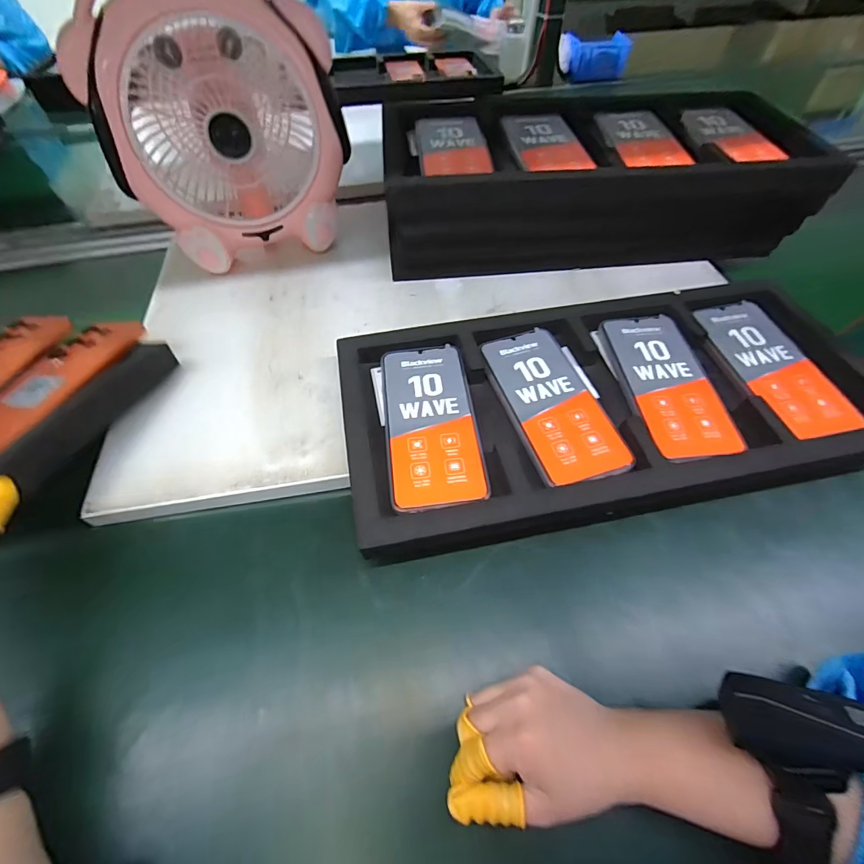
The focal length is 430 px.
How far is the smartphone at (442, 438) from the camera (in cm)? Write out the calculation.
Edge pixels: (424, 348), (443, 507)
Real size across the line of sight ≈ 14.2 cm
Size in pixels = sqrt((443 - 424)^2 + (507 - 348)^2) = 160 px
Distance from the camera = focal length * real size / size in pixels = 430 * 14.2 / 160 = 38.2 cm
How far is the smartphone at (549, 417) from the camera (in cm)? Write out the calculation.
Edge pixels: (515, 335), (596, 479)
Real size across the line of sight ≈ 15.0 cm
Size in pixels = sqrt((596 - 515)^2 + (479 - 335)^2) = 165 px
Distance from the camera = focal length * real size / size in pixels = 430 * 15.0 / 165 = 39.1 cm
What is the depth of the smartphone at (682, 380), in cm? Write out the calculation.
Edge pixels: (627, 318), (707, 458)
Real size across the line of sight ≈ 15.1 cm
Size in pixels = sqrt((707 - 627)^2 + (458 - 318)^2) = 161 px
Distance from the camera = focal length * real size / size in pixels = 430 * 15.1 / 161 = 40.3 cm
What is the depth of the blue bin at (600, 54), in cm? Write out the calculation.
Edge pixels: (558, 57), (629, 57)
Real size across the line of sight ≈ 16.7 cm
Size in pixels = 629 - 558 = 71 px
Distance from the camera = focal length * real size / size in pixels = 430 * 16.7 / 71 = 101.1 cm
